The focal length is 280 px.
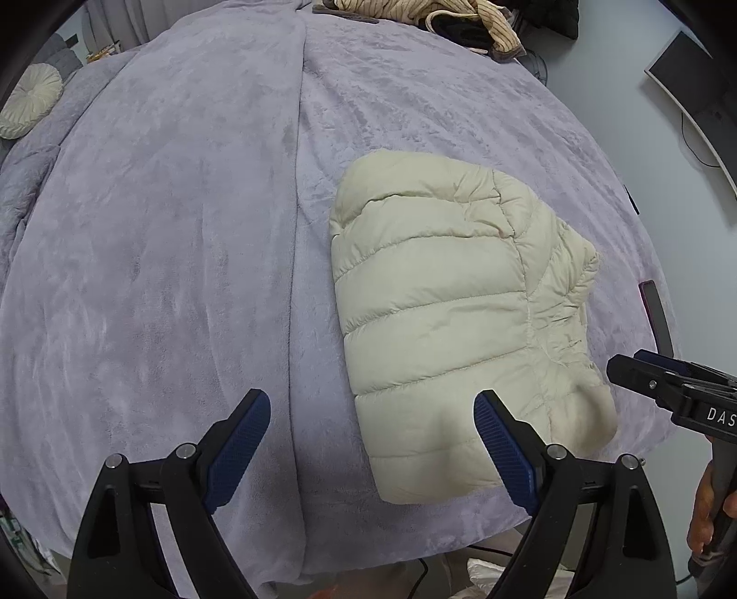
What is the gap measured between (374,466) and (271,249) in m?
0.212

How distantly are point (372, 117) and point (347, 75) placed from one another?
16.5cm

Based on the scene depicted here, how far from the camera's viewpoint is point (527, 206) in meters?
0.205

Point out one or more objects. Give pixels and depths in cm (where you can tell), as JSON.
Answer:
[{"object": "monitor", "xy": [695, 83]}, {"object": "lilac blanket", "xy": [184, 230], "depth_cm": 25.5}, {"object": "cream quilted puffer jacket", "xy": [441, 314], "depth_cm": 18.3}]

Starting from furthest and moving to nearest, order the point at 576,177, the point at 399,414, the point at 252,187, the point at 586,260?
the point at 576,177, the point at 252,187, the point at 586,260, the point at 399,414

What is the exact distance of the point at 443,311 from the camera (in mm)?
183

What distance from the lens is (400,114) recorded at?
0.348 meters

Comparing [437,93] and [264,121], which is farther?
[437,93]

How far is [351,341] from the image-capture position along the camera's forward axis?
205 mm

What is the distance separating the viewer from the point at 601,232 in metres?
0.359

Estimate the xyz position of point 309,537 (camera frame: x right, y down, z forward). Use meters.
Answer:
(-0.056, 0.204, 0.195)

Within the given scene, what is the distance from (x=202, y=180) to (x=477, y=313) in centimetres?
33.5

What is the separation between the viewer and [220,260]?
0.249 m

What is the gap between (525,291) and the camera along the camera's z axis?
0.670ft

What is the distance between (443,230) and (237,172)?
9.64 inches

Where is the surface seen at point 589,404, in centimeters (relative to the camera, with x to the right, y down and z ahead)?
(16.6, 6.9, 16.0)

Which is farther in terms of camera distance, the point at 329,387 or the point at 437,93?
the point at 437,93

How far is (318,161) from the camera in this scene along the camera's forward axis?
290mm
